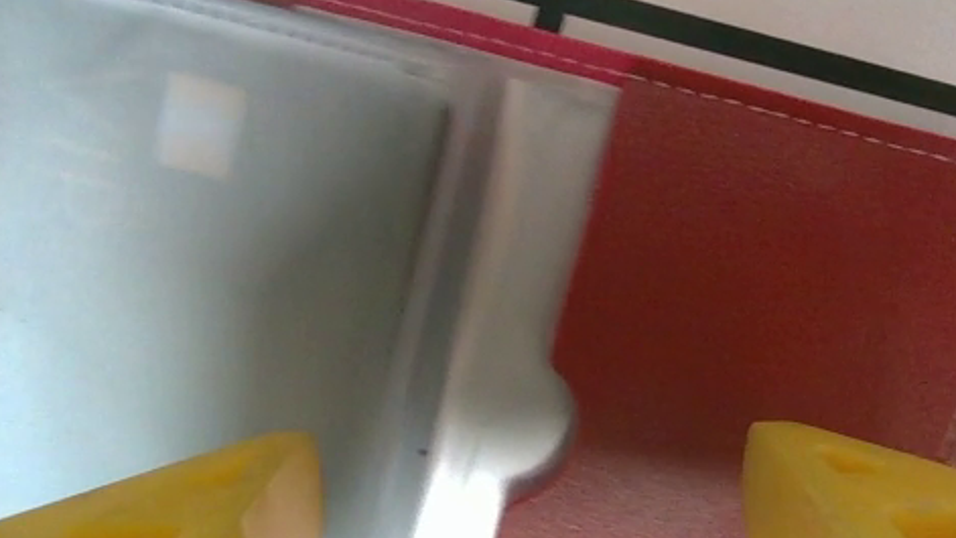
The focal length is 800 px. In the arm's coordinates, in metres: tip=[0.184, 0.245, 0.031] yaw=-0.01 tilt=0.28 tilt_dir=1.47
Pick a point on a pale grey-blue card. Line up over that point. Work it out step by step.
Pale grey-blue card: at (171, 271)
Where the gripper would land: (525, 403)
Error right in the image ≈ -0.042 m
Error up in the image ≈ 0.024 m
Image right, in the arm's axes = (cos(yaw), sin(yaw)) = (cos(-0.01), sin(-0.01)) = (1.000, -0.010)
Image up, in the arm's axes = (-sin(yaw), cos(yaw)) = (0.010, 1.000)
Move = error right * image right + error up * image up = -0.042 * (1.000, -0.010) + 0.024 * (0.010, 1.000) = (-0.042, 0.024) m
New position = tip + move = (0.184, 0.245) + (-0.042, 0.024) = (0.142, 0.269) m
Distance to move = sqrt((-0.042)^2 + 0.024^2) = 0.048 m
Lined up to begin with (within 0.02 m)? 0.048 >= 0.02, so no
